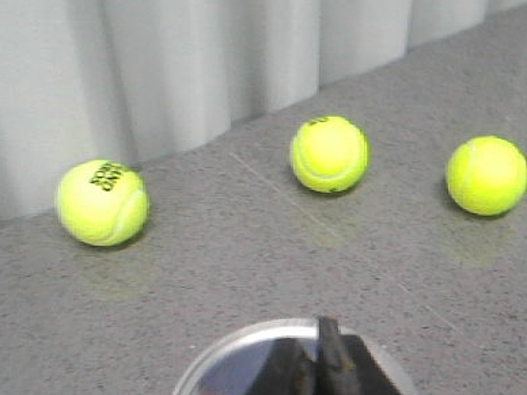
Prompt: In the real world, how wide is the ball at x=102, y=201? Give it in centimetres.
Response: About 6.7 cm

